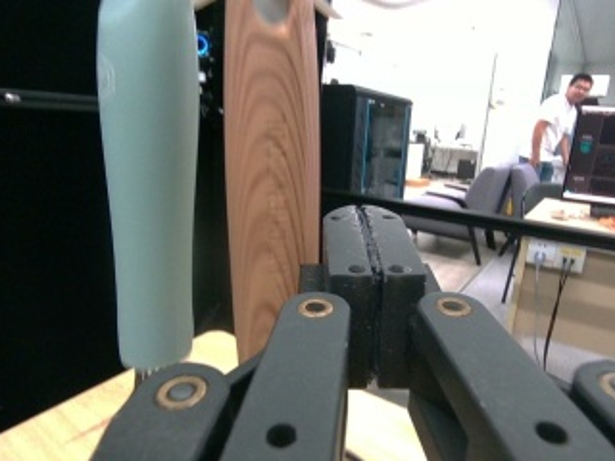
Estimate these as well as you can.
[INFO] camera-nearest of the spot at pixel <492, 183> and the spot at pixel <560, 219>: The spot at pixel <560, 219>.
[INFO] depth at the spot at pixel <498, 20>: 14.0 feet.
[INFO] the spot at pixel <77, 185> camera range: 3.7 feet.
